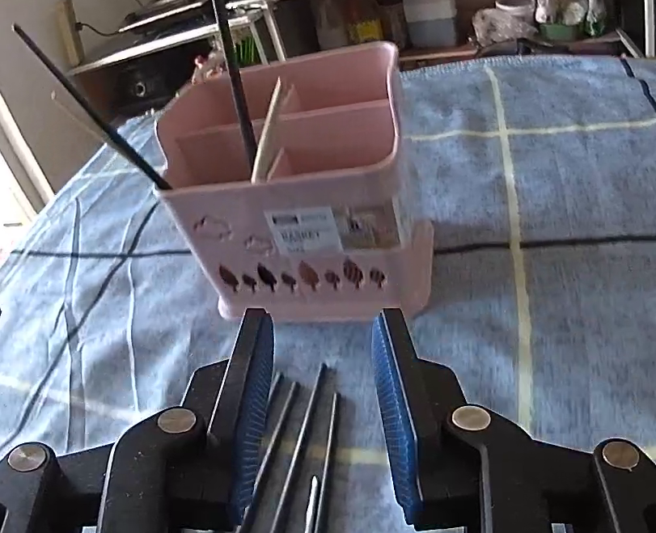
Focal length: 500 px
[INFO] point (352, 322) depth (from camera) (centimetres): 31.4
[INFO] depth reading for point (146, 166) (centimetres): 27.3
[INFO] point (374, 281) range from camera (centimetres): 29.7
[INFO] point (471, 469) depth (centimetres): 7.5
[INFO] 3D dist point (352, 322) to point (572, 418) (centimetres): 14.8
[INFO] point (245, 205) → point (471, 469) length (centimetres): 21.9
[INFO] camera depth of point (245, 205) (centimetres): 27.1
